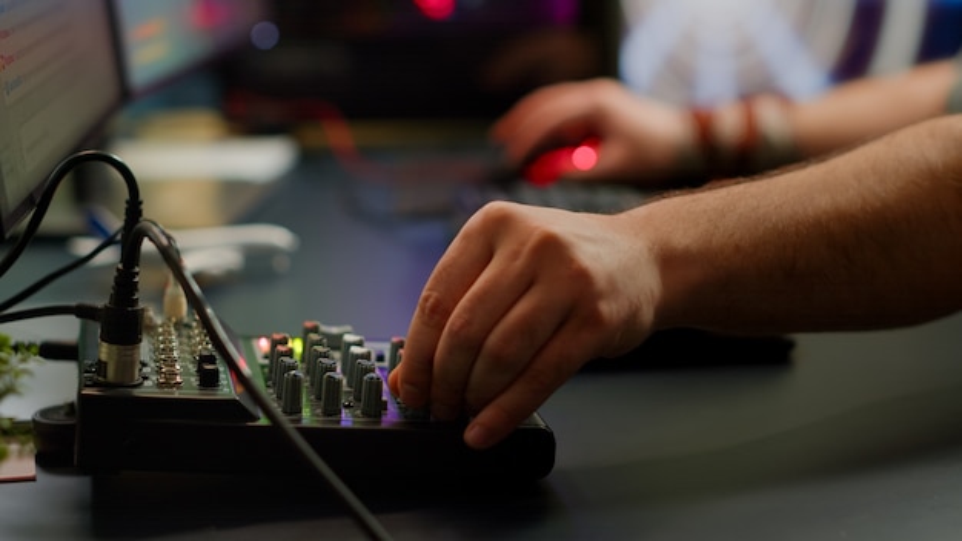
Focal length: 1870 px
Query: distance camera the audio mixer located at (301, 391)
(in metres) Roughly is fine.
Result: 0.85
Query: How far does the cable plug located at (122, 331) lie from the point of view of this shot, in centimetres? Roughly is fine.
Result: 83
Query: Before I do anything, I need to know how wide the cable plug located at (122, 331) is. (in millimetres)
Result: 19
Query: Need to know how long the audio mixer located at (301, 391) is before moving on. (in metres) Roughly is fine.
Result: 0.21
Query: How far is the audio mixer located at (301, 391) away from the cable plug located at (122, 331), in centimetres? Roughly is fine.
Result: 9
